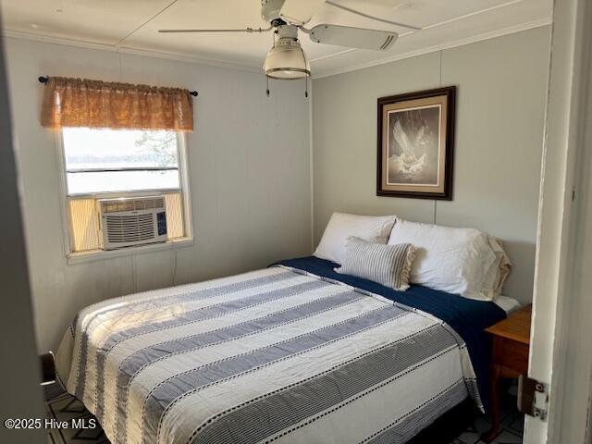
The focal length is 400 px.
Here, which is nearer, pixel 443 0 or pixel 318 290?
pixel 443 0

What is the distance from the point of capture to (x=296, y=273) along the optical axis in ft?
10.5

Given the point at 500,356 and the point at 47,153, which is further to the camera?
the point at 47,153

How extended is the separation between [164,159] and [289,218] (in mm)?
1328

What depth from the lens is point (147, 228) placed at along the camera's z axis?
3.05 metres

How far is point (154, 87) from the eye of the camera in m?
3.00

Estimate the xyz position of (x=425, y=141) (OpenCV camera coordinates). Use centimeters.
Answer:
(99, -61, 310)

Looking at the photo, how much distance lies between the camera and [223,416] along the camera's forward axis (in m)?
1.46

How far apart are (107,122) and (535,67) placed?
2.82 meters

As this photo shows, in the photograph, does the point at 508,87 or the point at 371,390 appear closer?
the point at 371,390

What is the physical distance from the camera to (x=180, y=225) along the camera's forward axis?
3326mm

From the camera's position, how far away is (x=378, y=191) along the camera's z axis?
11.5 ft

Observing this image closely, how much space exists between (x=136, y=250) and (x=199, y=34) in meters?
1.59

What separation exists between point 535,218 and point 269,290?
177 centimetres

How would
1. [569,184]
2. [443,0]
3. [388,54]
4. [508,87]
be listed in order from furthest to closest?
[388,54]
[508,87]
[443,0]
[569,184]

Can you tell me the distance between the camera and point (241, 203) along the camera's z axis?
3594mm

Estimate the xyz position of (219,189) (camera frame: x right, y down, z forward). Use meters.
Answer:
(-0.65, -0.28, 3.45)

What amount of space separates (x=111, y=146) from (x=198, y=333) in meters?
1.65

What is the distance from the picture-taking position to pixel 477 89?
2783mm

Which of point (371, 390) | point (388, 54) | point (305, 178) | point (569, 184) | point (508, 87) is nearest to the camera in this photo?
point (569, 184)

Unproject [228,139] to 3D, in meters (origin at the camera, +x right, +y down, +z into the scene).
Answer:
(-0.57, -0.71, 3.46)

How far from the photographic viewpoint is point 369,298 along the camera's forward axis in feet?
8.52

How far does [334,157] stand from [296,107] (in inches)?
23.9
